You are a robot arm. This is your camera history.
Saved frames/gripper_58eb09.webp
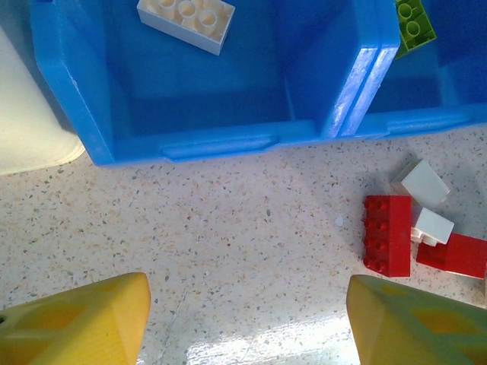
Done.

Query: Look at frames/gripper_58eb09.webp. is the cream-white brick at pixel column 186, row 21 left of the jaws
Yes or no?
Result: Yes.
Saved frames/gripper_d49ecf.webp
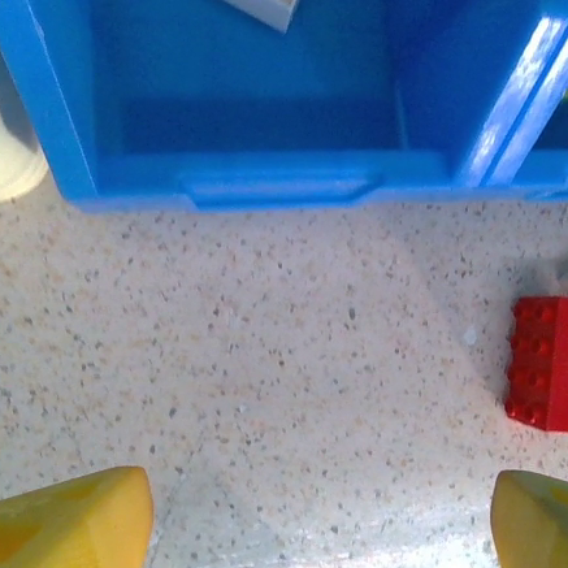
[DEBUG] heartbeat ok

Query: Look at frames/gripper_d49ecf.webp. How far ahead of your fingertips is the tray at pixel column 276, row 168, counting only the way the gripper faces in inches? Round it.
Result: 5 in.
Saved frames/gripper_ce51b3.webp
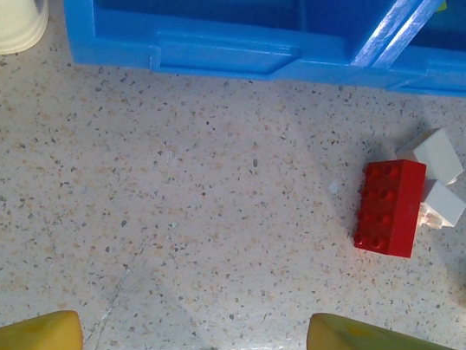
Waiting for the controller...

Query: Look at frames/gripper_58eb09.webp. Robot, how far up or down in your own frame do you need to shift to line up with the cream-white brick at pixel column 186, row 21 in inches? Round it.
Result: 3 in up.
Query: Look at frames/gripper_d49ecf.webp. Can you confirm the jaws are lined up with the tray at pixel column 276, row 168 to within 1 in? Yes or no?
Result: No.
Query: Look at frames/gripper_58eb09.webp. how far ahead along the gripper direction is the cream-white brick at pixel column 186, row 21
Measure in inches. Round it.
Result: 7 in.
